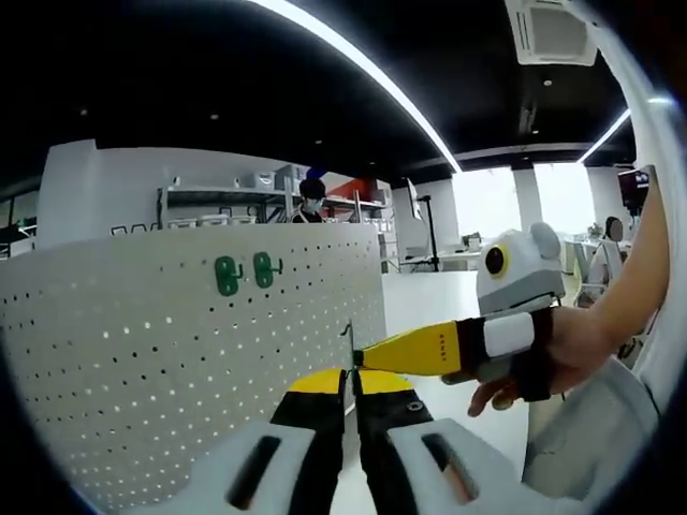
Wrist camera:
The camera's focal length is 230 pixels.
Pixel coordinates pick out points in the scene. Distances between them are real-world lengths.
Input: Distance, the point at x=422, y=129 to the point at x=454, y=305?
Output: 294.2 cm
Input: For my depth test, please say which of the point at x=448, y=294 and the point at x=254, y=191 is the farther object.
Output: the point at x=254, y=191
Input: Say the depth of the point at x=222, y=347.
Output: 21.8 cm
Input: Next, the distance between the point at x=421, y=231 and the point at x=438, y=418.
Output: 513.4 cm
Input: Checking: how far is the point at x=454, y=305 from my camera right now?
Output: 97.7 cm
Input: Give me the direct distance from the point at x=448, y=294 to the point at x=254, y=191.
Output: 230.1 cm
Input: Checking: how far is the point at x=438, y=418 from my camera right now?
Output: 32.6 cm
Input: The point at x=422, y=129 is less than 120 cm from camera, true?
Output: nope
